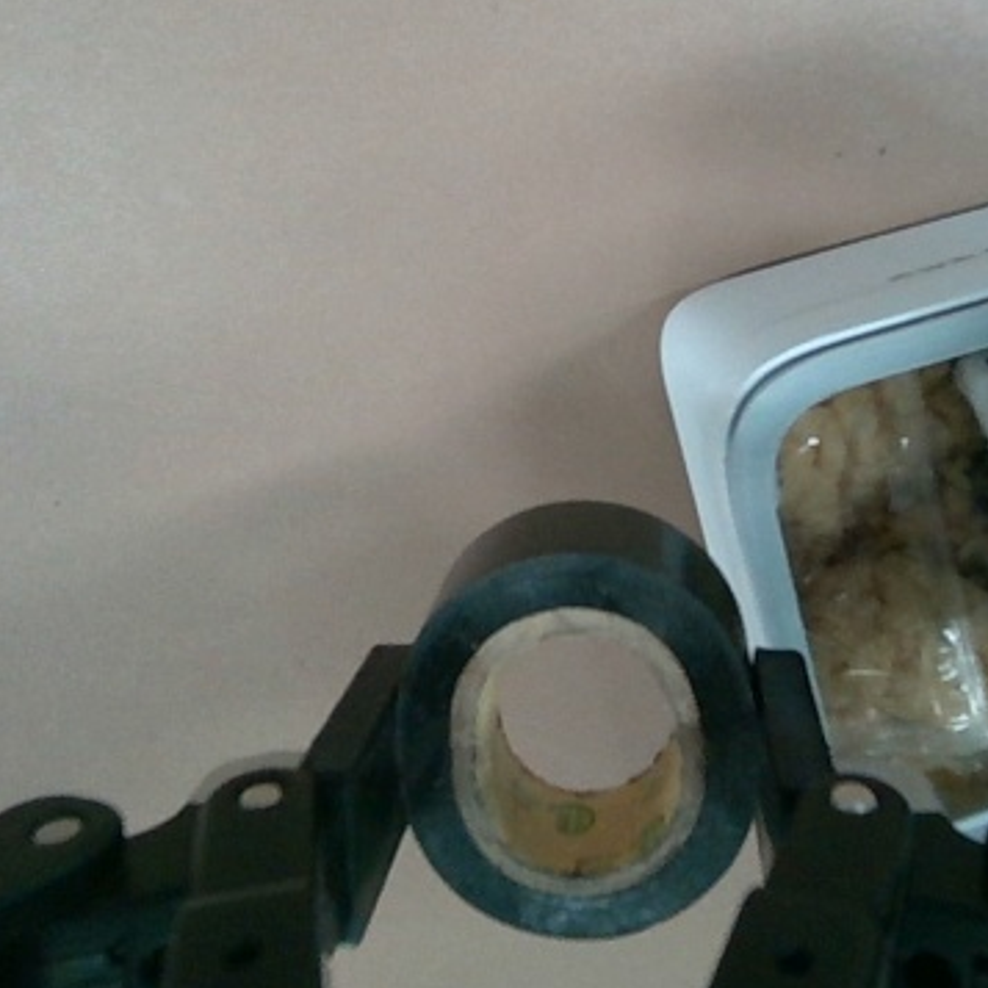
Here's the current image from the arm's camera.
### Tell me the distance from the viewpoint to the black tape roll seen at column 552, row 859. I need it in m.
0.146 m

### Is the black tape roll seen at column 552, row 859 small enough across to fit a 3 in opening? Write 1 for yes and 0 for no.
1

